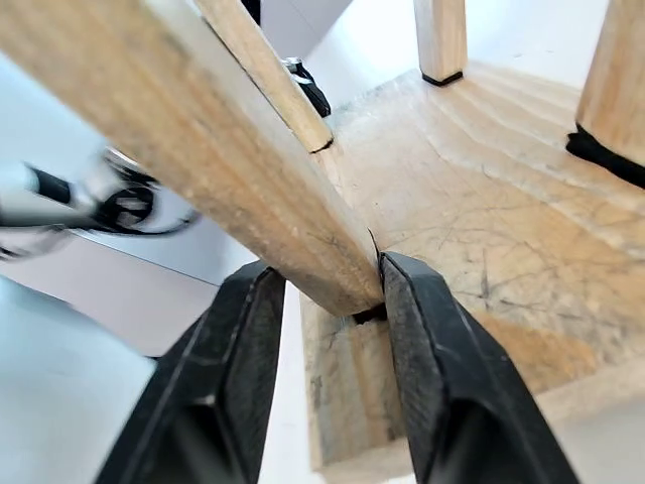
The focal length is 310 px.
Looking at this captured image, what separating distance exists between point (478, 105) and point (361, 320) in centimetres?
14.6

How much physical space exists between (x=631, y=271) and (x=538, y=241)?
2.3cm

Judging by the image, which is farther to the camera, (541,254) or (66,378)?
(66,378)

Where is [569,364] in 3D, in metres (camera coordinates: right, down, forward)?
(0.056, 0.026, 0.071)

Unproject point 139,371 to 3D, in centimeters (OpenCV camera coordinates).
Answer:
(-15.4, 9.7, 25.0)

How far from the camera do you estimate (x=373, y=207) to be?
144 millimetres

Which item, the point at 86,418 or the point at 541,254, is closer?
the point at 541,254

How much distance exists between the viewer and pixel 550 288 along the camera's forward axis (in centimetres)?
8.4

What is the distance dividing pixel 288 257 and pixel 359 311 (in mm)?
38

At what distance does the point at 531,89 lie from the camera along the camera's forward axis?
0.530 ft

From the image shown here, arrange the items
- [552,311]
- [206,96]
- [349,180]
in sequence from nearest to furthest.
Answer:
[206,96], [552,311], [349,180]

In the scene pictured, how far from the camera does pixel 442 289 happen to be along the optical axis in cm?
6.9

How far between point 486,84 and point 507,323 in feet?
0.558

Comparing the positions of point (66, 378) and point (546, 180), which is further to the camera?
point (66, 378)

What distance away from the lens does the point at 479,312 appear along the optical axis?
0.286ft

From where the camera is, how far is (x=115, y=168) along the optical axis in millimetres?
306

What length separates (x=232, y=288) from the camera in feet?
0.230

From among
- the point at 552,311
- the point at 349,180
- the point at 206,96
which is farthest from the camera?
the point at 349,180

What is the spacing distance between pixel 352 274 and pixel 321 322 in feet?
0.098

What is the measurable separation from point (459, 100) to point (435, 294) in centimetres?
16.7

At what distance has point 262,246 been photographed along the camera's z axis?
0.072m

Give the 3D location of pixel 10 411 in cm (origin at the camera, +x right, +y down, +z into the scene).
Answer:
(-18.7, 9.4, 17.5)

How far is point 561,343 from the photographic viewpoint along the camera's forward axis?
0.243ft
